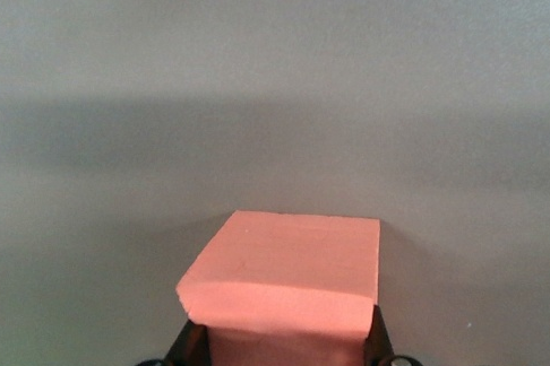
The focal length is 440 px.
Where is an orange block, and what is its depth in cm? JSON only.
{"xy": [280, 287], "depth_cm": 12.8}
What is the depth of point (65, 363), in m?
0.23
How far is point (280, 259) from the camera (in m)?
0.15
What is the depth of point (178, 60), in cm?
17.8
